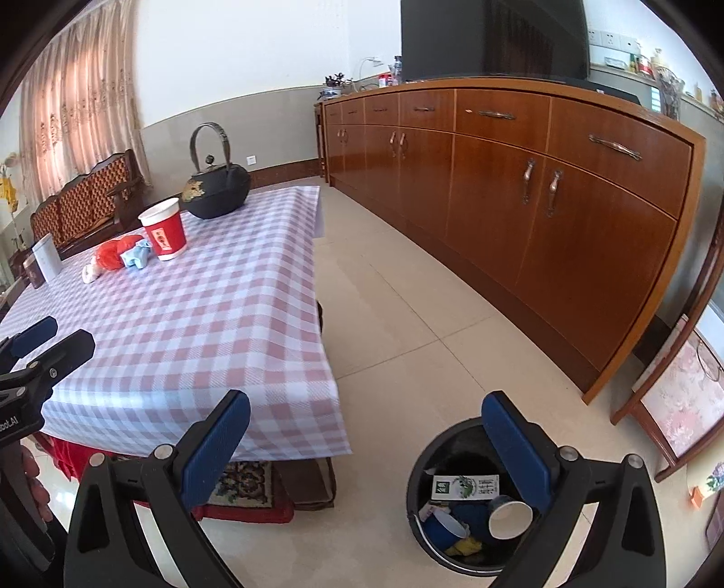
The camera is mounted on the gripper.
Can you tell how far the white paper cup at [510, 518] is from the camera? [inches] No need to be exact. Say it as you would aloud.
Twelve inches
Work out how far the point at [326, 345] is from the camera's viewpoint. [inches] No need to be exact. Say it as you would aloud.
Thirty-two inches
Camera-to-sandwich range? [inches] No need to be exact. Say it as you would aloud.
No sandwich in this image
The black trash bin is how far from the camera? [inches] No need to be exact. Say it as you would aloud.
Twelve inches
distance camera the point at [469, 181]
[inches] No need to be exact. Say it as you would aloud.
Thirty-two inches
